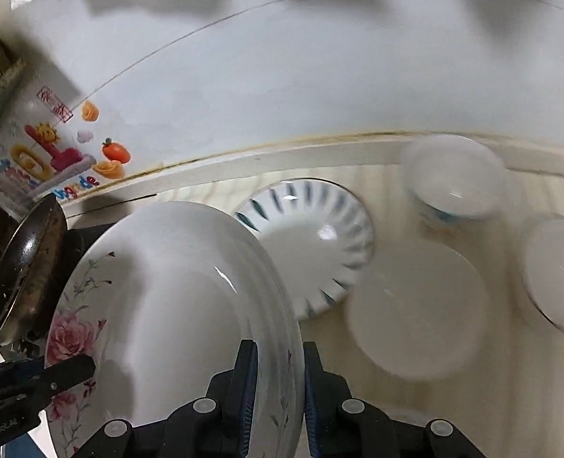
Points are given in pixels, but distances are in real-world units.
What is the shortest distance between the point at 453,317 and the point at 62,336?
12.18 inches

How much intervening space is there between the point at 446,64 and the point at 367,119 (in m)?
0.125

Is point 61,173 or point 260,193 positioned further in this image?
point 61,173

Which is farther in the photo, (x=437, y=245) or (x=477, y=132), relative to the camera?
(x=477, y=132)

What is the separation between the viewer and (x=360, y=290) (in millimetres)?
249

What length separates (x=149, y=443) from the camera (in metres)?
0.055

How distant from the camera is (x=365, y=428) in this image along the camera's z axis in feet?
0.190

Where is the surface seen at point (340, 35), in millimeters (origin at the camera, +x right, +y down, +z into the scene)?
(58, -199, 247)

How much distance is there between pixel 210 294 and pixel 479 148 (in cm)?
31.7

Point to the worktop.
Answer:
[540, 402]

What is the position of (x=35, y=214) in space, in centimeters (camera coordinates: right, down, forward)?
(-52.8, -5.7, 47.0)

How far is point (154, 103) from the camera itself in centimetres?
36.4

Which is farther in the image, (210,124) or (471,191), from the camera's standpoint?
(210,124)

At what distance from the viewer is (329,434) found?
0.061m

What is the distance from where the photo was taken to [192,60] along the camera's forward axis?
0.297 meters

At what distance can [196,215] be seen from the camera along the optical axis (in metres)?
0.150

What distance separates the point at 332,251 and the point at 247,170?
19.5cm

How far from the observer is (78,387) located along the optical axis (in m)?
0.140
